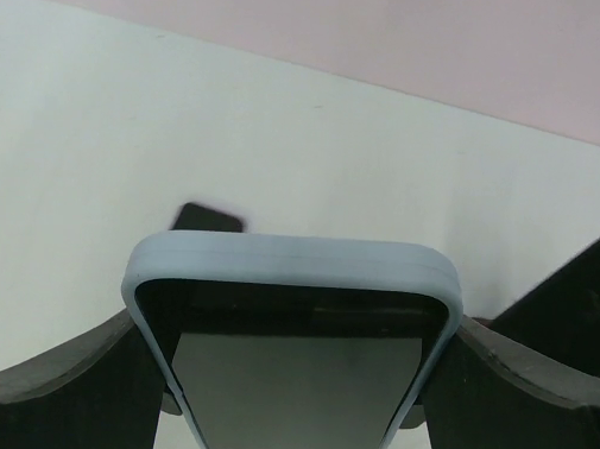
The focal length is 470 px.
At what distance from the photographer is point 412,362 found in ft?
0.375

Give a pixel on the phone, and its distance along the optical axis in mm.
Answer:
[294,356], 113 mm

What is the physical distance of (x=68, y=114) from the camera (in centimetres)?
51.4

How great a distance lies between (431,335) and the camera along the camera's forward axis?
0.345 feet

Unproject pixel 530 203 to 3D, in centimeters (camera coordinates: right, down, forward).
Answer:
(26.4, -2.4, 53.4)

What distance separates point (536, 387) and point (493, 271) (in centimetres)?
45.0

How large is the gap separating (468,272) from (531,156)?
187 mm

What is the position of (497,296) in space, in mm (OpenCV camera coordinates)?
(204, 74, 476)

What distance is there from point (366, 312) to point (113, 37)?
0.583 metres

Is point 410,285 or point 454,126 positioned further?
point 454,126

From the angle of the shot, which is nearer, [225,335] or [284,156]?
[225,335]

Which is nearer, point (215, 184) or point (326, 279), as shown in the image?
point (326, 279)

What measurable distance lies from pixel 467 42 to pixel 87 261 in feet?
1.483

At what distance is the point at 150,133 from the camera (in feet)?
1.690

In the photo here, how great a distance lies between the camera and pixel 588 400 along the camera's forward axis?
0.063m

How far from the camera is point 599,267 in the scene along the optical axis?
0.300 meters

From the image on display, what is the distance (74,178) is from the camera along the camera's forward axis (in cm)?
48.1

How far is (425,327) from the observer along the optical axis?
0.103m
